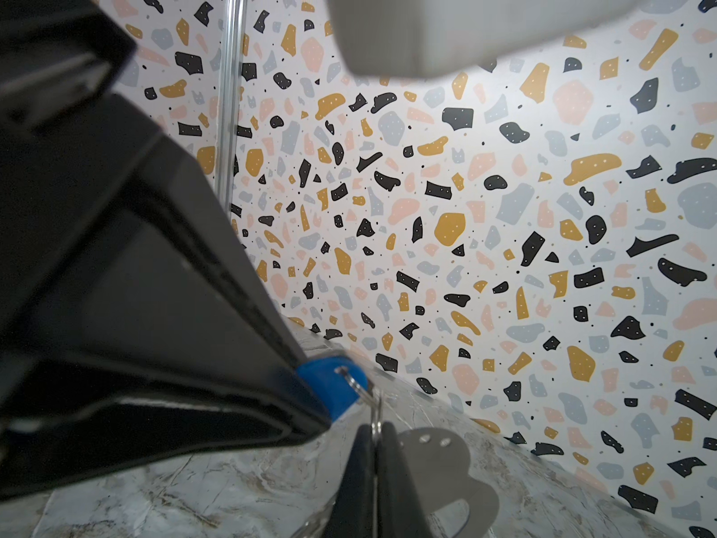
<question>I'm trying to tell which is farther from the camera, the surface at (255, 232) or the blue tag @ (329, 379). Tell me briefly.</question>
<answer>I'd go with the surface at (255, 232).</answer>
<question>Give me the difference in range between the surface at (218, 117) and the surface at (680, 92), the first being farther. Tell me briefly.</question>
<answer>About 34.8 cm.</answer>
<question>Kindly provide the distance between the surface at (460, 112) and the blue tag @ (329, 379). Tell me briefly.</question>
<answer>My estimate is 57.0 cm.</answer>
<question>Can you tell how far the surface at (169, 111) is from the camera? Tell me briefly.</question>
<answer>The depth is 65.8 cm.</answer>
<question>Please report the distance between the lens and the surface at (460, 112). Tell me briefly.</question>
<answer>It's about 53.5 cm away.</answer>
